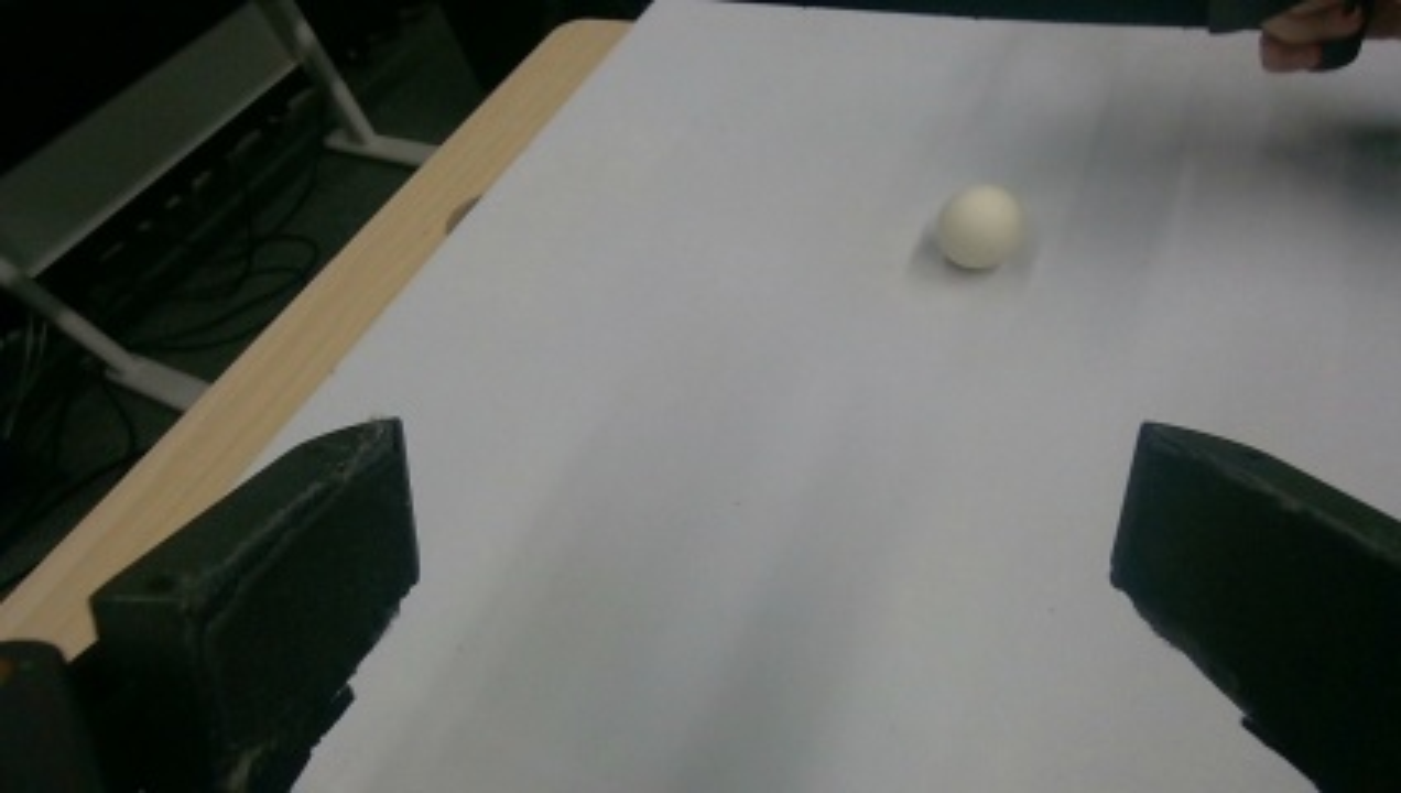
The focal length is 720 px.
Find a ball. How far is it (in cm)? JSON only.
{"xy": [983, 229], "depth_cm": 33.5}
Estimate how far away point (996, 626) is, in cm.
26.5
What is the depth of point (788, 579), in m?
0.289
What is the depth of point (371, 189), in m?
1.737
